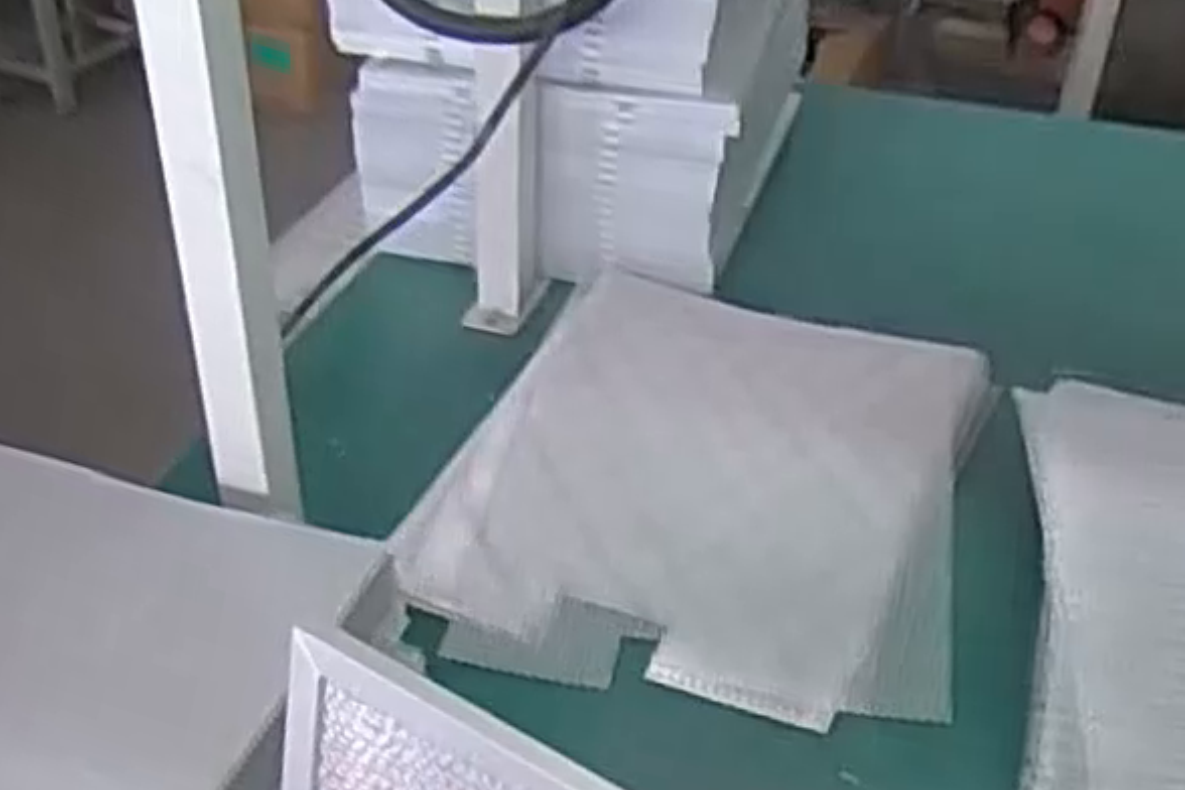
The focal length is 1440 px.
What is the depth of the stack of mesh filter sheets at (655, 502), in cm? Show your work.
Edges: (392, 536), (952, 644)
Real span ≈ 32.6 cm
Span in pixels = √((952 − 392)² + (644 − 536)²) = 570 px
Depth = focal length × real span / span in pixels = 1440 × 32.6 / 570 = 82.4 cm
